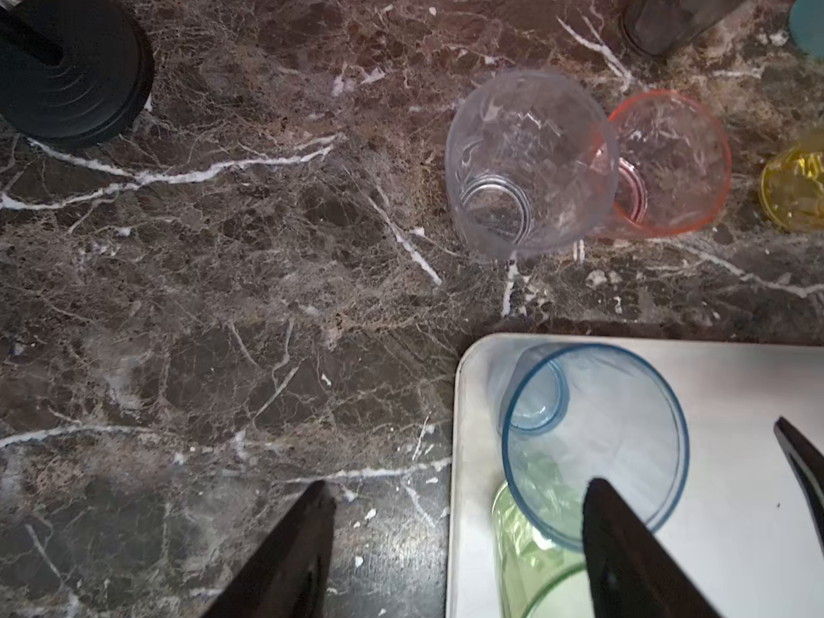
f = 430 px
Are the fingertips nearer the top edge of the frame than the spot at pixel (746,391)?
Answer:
No.
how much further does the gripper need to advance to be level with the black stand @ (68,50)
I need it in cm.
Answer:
Approx. 29.0 cm.
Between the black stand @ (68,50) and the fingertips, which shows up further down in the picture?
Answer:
The fingertips are further down in the picture.
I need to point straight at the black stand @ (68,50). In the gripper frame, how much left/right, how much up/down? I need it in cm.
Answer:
The gripper should go 28.0 cm left and 7.3 cm up.
